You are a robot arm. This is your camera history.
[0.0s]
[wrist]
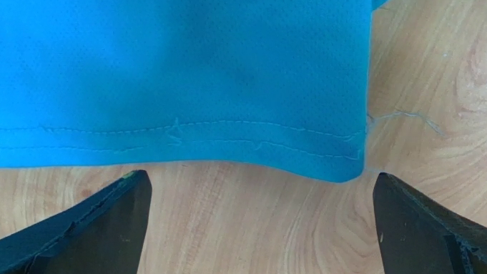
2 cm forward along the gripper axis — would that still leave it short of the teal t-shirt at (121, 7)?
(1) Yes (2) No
(1)
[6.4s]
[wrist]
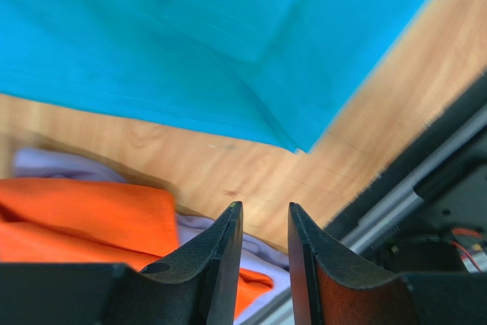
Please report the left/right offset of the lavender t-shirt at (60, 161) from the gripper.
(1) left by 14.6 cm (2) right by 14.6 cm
(1)
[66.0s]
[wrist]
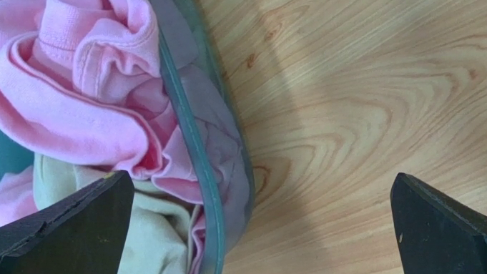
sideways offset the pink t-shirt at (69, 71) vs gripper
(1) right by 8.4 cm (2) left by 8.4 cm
(2)
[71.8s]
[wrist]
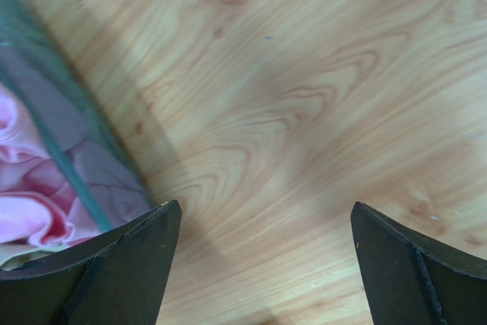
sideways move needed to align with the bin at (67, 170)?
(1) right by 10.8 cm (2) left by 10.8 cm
(2)
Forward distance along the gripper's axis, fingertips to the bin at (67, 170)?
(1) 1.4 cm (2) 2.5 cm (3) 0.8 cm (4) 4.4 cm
(2)
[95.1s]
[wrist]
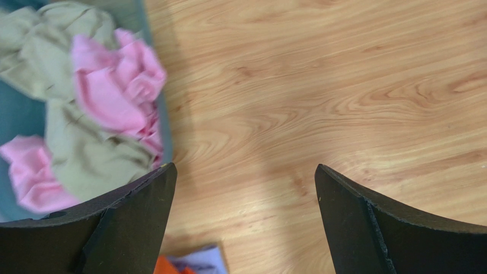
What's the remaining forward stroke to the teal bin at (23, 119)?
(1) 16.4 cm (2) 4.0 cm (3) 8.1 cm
(1)
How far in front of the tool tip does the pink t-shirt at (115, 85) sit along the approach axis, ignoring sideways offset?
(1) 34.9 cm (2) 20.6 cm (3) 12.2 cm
(3)
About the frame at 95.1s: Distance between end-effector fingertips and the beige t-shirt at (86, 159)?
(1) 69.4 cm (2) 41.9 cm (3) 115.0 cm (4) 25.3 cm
(4)
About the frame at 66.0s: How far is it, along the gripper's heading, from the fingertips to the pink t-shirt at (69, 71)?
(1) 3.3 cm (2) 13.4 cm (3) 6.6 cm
(3)
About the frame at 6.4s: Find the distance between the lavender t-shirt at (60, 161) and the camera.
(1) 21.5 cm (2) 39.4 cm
(1)
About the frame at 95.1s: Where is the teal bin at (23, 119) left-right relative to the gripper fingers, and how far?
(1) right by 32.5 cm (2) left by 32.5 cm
(2)
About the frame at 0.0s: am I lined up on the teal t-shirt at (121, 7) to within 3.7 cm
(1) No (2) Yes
(1)
